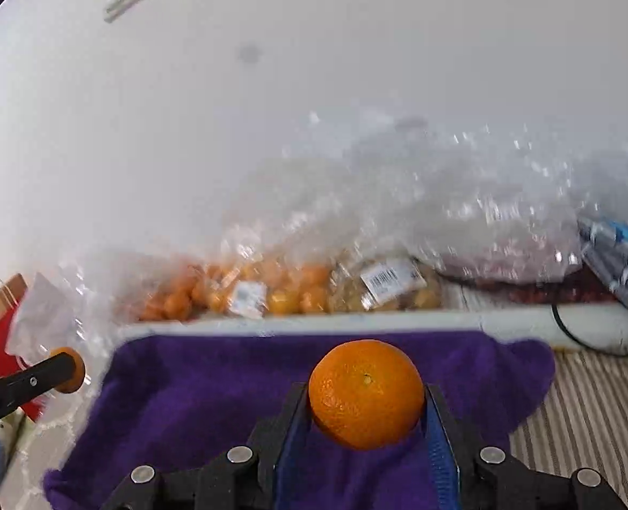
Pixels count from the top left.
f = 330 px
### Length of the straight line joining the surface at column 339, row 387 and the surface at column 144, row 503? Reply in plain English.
They're about 6.9 cm apart.

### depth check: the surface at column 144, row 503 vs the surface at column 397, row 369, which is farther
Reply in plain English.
The surface at column 397, row 369 is deeper.

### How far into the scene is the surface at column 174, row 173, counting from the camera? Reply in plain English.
The surface at column 174, row 173 sits about 43.8 cm away.

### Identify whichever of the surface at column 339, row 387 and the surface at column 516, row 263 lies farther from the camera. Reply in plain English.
The surface at column 516, row 263 is more distant.

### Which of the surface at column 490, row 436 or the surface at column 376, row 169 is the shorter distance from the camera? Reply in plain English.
The closer one is the surface at column 490, row 436.

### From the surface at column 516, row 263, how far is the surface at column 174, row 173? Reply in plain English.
43.8 cm

